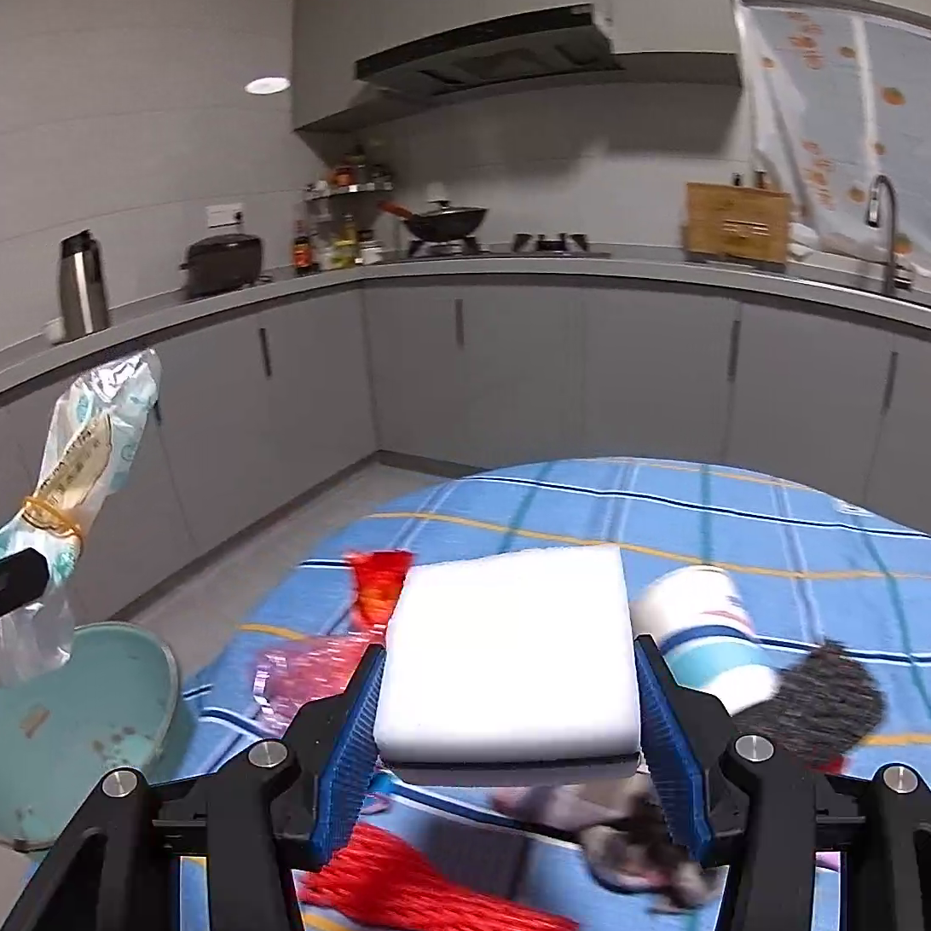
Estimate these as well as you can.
> Is the white foam block at (x=508, y=673) too wide for the fingers, given they open to 4 centimeters?
[A] Yes
[B] No
A
> Tell me whether the white foam block at (x=508, y=673) is left or right of the paper cup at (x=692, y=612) in the image.
[A] right
[B] left
B
> Across the image, toward the paper cup, which way does the blue checked cloth at (x=877, y=585) need to go? Left or right?
[A] right
[B] left
B
> Would you say the blue checked cloth at (x=877, y=585) is farther from the viewer than the white foam block at (x=508, y=673), or closer to the viewer?
[A] farther
[B] closer
A
